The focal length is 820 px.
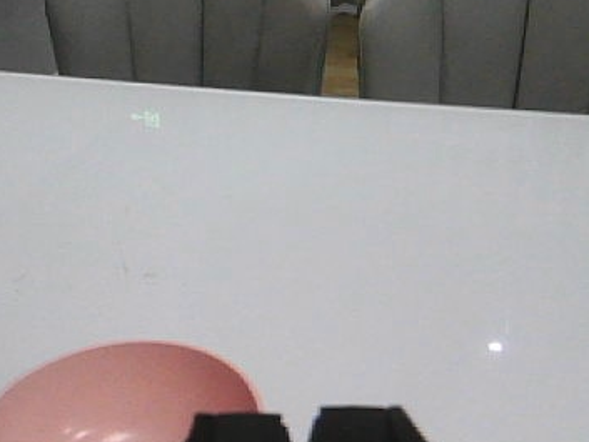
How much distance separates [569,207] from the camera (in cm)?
68.4

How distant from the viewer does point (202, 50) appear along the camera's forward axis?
56.93 inches

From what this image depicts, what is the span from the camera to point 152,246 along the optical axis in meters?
0.629

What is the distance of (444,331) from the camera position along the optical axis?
534 millimetres

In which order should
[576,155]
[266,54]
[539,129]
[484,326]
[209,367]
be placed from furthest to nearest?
[266,54]
[539,129]
[576,155]
[484,326]
[209,367]

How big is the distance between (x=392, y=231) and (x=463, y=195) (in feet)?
0.300

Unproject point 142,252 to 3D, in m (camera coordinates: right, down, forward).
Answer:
(-0.115, 0.024, 0.621)

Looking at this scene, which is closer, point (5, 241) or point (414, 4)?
point (5, 241)

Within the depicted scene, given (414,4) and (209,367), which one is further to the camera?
(414,4)

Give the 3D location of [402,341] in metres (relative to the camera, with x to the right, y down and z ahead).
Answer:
(0.069, 0.077, 0.523)

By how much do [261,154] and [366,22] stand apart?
0.511 meters

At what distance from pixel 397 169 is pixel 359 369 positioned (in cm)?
29.7

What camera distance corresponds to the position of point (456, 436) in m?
0.448

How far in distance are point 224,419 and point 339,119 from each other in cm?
76.6

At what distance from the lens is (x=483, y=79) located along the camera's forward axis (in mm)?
1299

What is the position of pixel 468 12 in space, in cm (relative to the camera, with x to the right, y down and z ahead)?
(26.4, -31.7, 127.1)

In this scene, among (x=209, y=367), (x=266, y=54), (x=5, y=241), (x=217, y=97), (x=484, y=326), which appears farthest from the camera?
(x=266, y=54)

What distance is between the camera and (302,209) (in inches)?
26.95

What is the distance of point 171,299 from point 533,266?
264mm

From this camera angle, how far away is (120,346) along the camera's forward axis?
1.378 feet

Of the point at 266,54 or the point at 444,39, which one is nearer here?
the point at 444,39

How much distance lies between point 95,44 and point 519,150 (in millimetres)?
853

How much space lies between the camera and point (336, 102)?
2.977 ft
